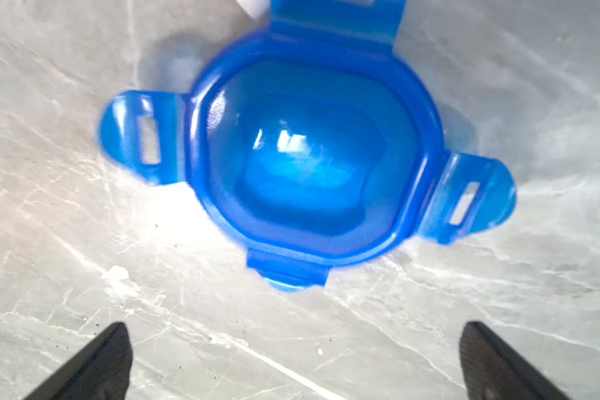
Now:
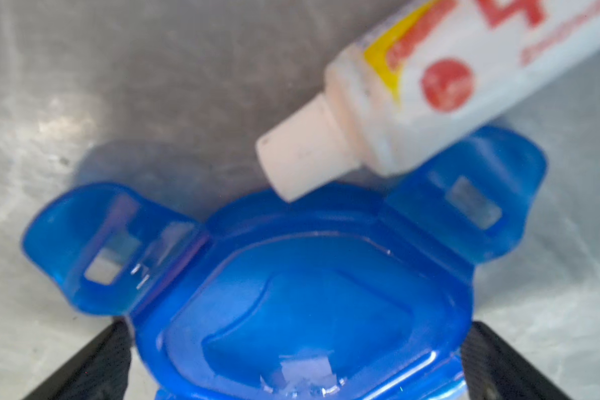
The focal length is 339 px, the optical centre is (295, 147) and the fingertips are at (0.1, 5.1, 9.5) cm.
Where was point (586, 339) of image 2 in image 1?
out of view
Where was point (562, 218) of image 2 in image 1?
[498, 32]
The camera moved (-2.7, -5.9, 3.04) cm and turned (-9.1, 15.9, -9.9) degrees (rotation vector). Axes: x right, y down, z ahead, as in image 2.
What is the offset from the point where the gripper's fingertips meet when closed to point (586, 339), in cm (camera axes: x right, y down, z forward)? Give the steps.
Same point in image 1: out of view, so can't triangulate
Estimated depth ≈ 11.6 cm
Right of the camera ≈ 10.0 cm
Down from the camera ≈ 6.2 cm
From the fingertips = (right, down, depth) − fingertips = (10.0, 6.2, 11.6) − (0.1, 5.1, 9.5) = (9.9, 1.1, 2.1) cm
Would the fingertips close on that exact spot? no
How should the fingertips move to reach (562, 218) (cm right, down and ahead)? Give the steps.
Same point in image 1: (498, 32)
Lens distortion: small
With the camera's turn undone = (498, 32) rotated by (9.1, -15.9, 9.9) degrees = (413, 14)
Parallax in y = 14 − 218 = -204 px
Pixels from centre = 14 − 147 = -133 px
Depth = (focal length × move down − pixels from centre × move ahead) / parallax = (339 × (-5.9) − (-133) × 3.04) / (-204) = (-2000.1 − (-404.32)) / (-204) = -1595.78 / (-204) = 7.8 cm
Right of the camera = (x − centre x) × depth / focal length = (562 − 295) × 7.8 / 339 = 6.1 cm
Down from the camera = (y − centre y) × depth / focal length = (218 − 147) × 7.8 / 339 = 1.6 cm
From the fingertips = (right, down, depth) − fingertips = (6.1, 1.6, 7.8) − (0.1, 5.1, 9.5) = (6.0, -3.5, -1.7) cm
Would the fingertips close on that exact spot? no
